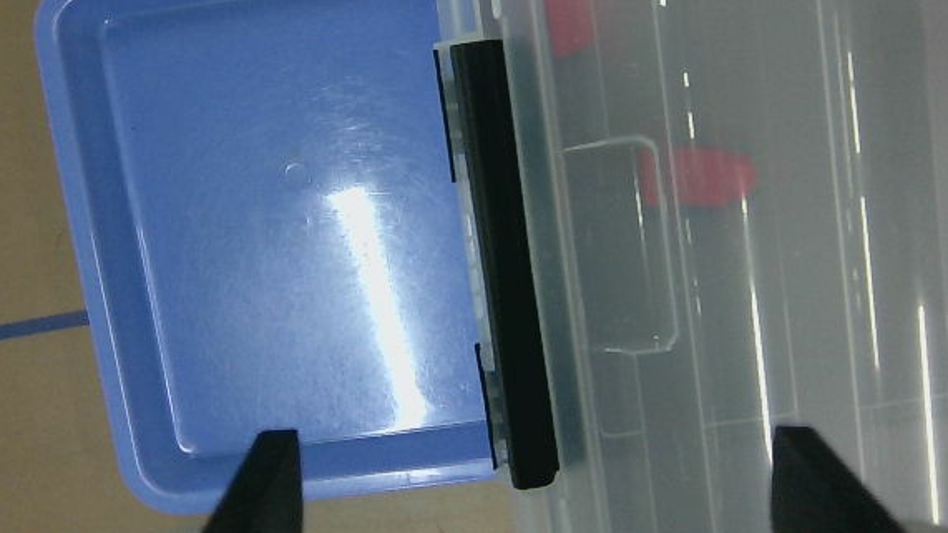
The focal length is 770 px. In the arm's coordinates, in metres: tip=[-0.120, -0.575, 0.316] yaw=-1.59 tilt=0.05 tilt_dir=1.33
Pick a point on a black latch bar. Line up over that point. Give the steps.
Black latch bar: at (502, 273)
Spot straight below the gripper: (529, 271)
Gap right in the picture ≈ -0.011 m
Gap up in the picture ≈ 0.000 m
Picture right, in the arm's axes = (cos(yaw), sin(yaw)) = (cos(-1.59), sin(-1.59)) = (-0.019, -1.000)
Picture up, in the arm's axes = (-sin(yaw), cos(yaw)) = (1.000, -0.019)
Move = gap right × picture right + gap up × picture up = -0.011 × (-0.019, -1.000) + 0.000 × (1.000, -0.019) = (0.000, 0.011) m
Target = tip + move = (-0.120, -0.575) + (0.000, 0.011) = (-0.120, -0.564) m
Length of the move = √(0.000² + 0.011²) = 0.011 m
Lined up already (within 0.02 m)? 0.011 < 0.02, so yes
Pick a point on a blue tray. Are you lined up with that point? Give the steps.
Blue tray: at (261, 256)
Spot straight below the gripper: (529, 271)
Gap right in the picture ≈ -0.165 m
Gap up in the picture ≈ -0.032 m
Picture right, in the arm's axes = (cos(yaw), sin(yaw)) = (cos(-1.59), sin(-1.59)) = (-0.019, -1.000)
Picture up, in the arm's axes = (-sin(yaw), cos(yaw)) = (1.000, -0.019)
Move = gap right × picture right + gap up × picture up = -0.165 × (-0.019, -1.000) + (-0.032) × (1.000, -0.019) = (-0.029, 0.166) m
Target = tip + move = (-0.120, -0.575) + (-0.029, 0.166) = (-0.149, -0.409) m
Length of the move = √((-0.029)² + 0.166²) = 0.169 m
Lined up (within 0.02 m)? 0.169 ≥ 0.02, so no
